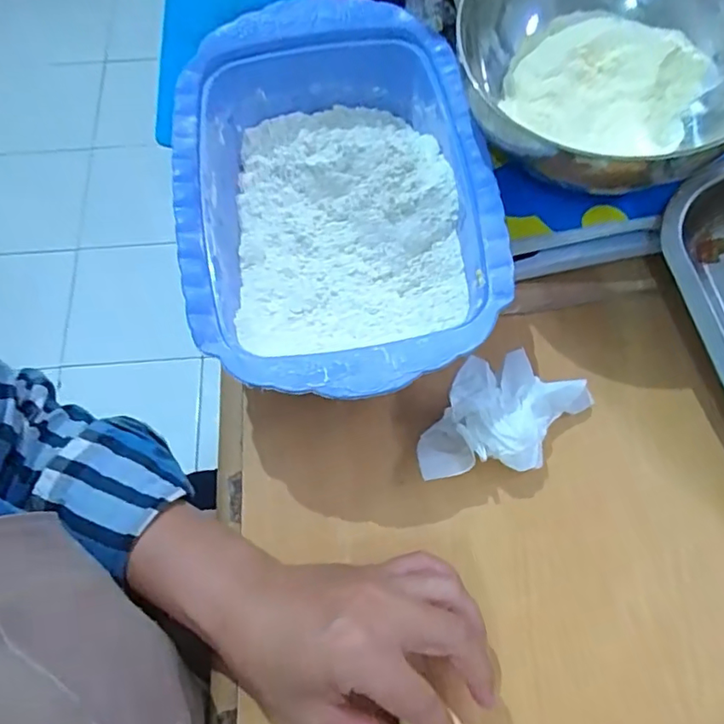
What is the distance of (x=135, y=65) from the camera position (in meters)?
1.57

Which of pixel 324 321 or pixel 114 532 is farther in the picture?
pixel 324 321

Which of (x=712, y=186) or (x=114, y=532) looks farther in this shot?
(x=712, y=186)

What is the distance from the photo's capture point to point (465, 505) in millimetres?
311

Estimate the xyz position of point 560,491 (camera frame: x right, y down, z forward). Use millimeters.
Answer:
(118, 78, 314)

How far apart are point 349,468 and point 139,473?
4.59 inches

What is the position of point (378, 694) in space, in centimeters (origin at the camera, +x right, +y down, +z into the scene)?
(0.7, 14.5, 22.5)

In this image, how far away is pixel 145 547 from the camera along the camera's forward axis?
0.919ft

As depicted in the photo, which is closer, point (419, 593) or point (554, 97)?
point (419, 593)

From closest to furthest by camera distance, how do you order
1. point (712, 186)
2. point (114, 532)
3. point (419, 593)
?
1. point (419, 593)
2. point (114, 532)
3. point (712, 186)

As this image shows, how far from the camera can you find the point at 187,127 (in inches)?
13.99

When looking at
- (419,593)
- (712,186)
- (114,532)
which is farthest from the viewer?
(712,186)

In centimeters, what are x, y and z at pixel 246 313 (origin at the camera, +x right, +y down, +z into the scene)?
(-6.6, -2.5, 33.5)

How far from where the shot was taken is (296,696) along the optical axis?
233mm

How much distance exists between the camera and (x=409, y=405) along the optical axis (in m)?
0.34

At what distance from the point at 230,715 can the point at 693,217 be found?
37.9 centimetres

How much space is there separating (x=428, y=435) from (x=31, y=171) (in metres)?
1.56

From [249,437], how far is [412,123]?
0.807 feet

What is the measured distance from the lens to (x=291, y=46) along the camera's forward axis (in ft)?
1.28

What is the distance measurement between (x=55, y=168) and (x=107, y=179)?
12.3 cm

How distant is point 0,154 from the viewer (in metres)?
1.51

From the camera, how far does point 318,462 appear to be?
13.12 inches

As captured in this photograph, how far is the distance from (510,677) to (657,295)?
0.841 feet
